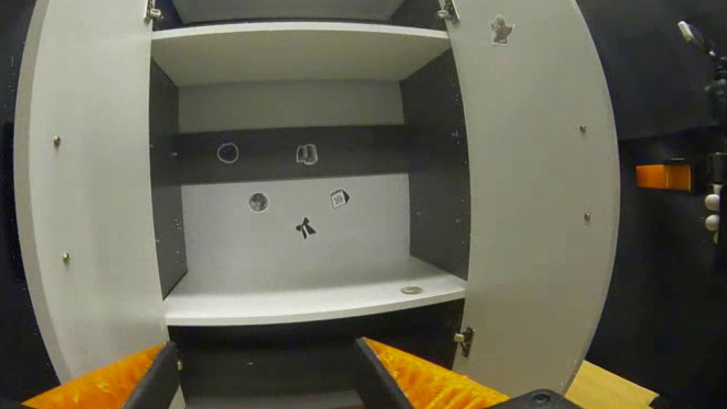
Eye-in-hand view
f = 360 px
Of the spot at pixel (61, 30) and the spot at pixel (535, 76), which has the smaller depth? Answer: the spot at pixel (61, 30)
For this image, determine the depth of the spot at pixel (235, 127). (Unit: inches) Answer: approx. 24.9 inches
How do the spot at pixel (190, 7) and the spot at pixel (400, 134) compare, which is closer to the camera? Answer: the spot at pixel (190, 7)
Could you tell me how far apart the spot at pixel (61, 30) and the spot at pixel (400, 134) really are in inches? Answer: approx. 25.6 inches
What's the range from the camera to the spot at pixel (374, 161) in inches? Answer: approx. 28.4 inches
